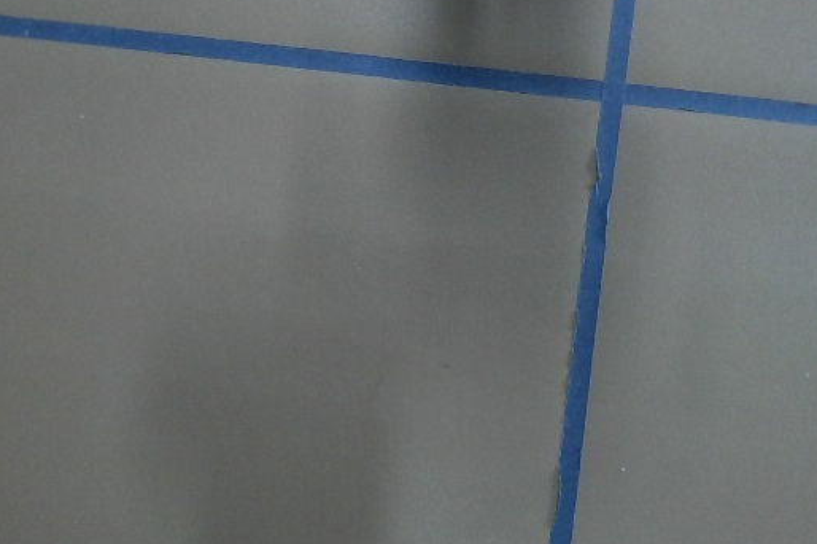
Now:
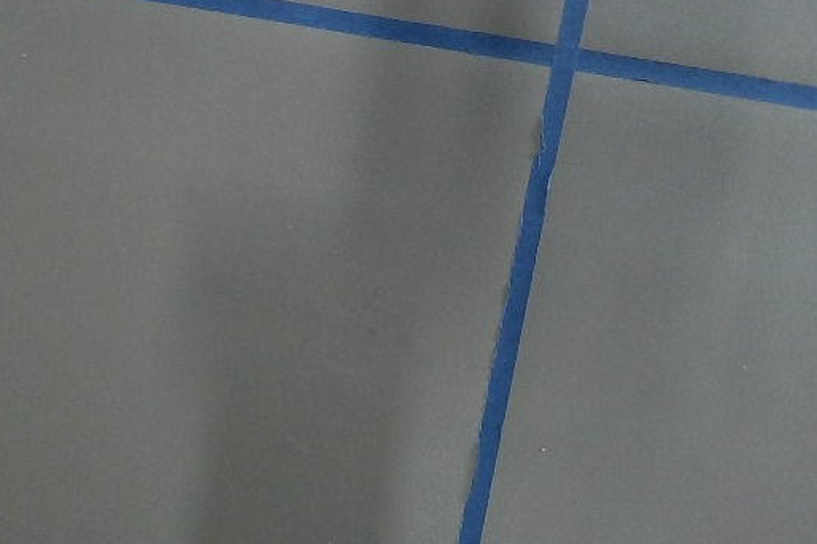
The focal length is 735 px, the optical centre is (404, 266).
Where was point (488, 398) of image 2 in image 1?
[565, 423]
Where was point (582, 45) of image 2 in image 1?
[628, 80]
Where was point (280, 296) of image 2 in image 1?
[353, 338]
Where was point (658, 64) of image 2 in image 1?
[701, 94]
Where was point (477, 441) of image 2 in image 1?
[557, 467]
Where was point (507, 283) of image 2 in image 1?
[575, 310]
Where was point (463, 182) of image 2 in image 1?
[525, 215]
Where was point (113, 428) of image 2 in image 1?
[191, 483]
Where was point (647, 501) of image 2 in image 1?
[726, 512]
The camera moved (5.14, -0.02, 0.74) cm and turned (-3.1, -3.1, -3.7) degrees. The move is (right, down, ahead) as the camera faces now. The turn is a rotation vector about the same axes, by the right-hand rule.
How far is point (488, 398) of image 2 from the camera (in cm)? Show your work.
In image 1: (565, 423)
Lens distortion: small
Corrected for the turn = (565, 423) rotated by (3.1, 3.1, 3.7) degrees = (596, 395)
Disparity in x = 596 - 488 = 108 px
Pixels from centre = 596 - 404 = 192 px
Depth = (focal length * move right - pixels from centre * move ahead) / disparity = (735 * 5.14 - 192 * 0.74) / 108 = (3777.9 - 142.08) / 108 = 3635.82 / 108 = 33.7 cm
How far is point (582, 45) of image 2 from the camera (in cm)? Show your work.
In image 1: (628, 80)
Lens distortion: small
Corrected for the turn = (628, 80) rotated by (3.1, 3.1, 3.7) degrees = (689, 50)
Disparity in x = 689 - 582 = 107 px
Pixels from centre = 689 - 404 = 285 px
Depth = (focal length * move right - pixels from centre * move ahead) / disparity = (735 * 5.14 - 285 * 0.74) / 107 = (3777.9 - 210.9) / 107 = 3567 / 107 = 33.3 cm
